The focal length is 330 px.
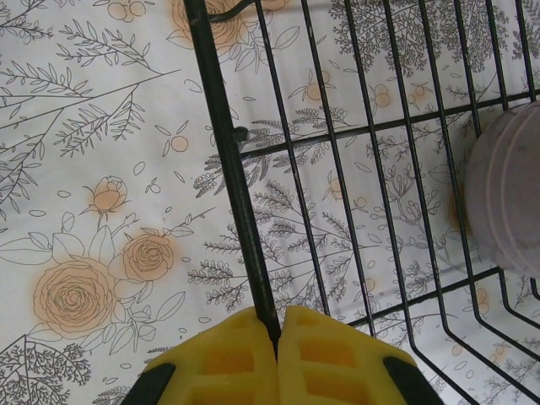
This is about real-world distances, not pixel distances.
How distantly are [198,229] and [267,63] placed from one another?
4.22 inches

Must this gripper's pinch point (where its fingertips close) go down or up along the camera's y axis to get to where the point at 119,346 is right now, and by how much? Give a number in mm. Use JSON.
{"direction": "down", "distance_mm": 44}

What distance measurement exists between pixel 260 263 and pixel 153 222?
11.6cm

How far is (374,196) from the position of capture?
0.714 feet

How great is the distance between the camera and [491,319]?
24.5cm

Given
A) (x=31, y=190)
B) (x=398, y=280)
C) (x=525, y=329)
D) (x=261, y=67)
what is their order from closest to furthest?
(x=31, y=190), (x=261, y=67), (x=398, y=280), (x=525, y=329)

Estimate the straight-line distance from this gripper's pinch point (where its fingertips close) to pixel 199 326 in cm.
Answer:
11.1

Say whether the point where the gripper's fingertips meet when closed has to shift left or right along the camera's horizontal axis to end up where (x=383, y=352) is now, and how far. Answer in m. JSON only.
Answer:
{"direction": "right", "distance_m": 0.020}

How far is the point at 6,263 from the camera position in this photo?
0.16m

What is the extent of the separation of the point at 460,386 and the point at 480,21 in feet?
0.88

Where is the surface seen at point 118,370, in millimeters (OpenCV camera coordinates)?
(-85, 92, 178)

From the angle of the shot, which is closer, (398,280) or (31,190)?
(31,190)

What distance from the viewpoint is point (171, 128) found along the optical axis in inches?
7.24

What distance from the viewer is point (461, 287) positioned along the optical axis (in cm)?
23.7

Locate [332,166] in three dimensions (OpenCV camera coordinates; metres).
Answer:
(0.038, -0.023, 0.210)

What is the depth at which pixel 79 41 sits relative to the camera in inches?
6.75

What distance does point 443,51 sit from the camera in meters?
0.23

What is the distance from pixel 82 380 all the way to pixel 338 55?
24.1 centimetres

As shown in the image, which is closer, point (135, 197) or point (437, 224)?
point (135, 197)

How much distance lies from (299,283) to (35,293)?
144 millimetres

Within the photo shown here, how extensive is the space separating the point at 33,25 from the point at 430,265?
0.907 feet

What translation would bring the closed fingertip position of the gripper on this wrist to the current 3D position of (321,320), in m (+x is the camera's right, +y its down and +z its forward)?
(0.010, -0.005, -0.013)

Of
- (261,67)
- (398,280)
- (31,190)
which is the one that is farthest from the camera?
(398,280)

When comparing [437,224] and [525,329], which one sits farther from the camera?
[525,329]

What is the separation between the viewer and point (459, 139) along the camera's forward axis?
0.23m

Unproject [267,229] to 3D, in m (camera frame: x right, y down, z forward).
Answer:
(-0.003, 0.016, 0.199)

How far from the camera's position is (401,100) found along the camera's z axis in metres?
0.22
